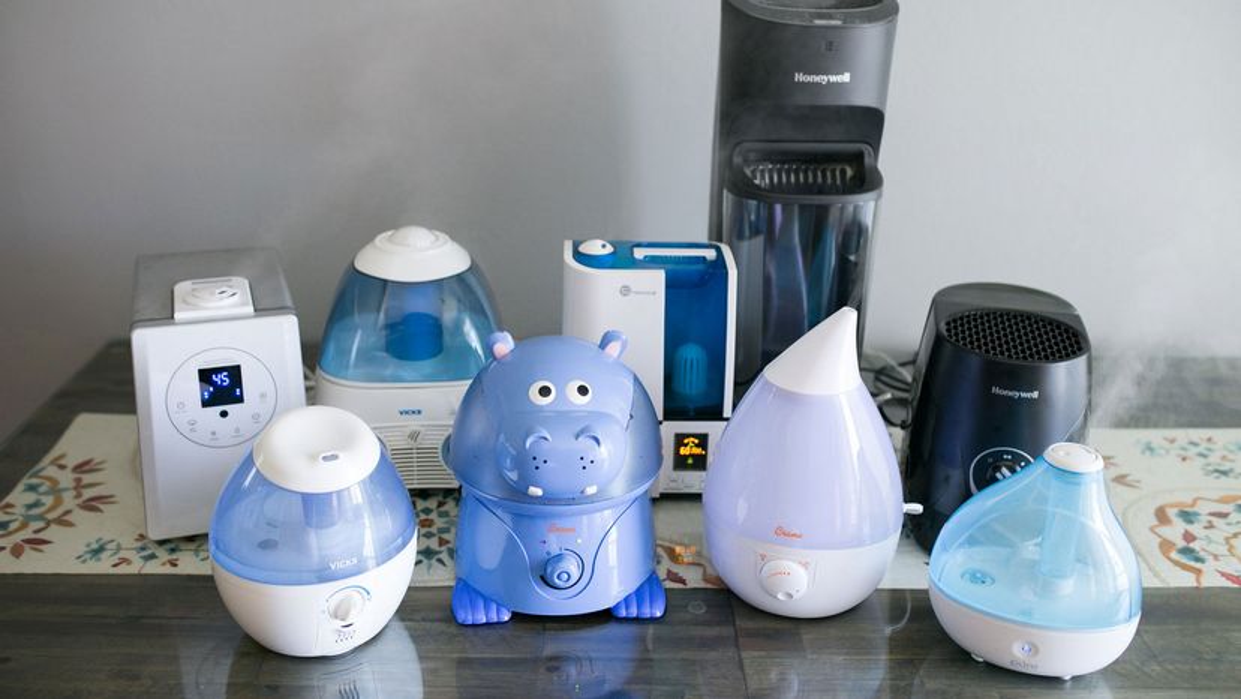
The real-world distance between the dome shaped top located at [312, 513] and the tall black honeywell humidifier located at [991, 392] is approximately 78 centimeters.
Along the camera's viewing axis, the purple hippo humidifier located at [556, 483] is 208 centimeters out.
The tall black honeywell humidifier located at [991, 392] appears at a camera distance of 220 centimeters.
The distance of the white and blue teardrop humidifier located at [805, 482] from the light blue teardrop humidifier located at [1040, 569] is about 27 centimeters.
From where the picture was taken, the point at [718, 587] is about 224 centimeters away.
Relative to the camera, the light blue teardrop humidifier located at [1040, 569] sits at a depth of 206 centimeters.
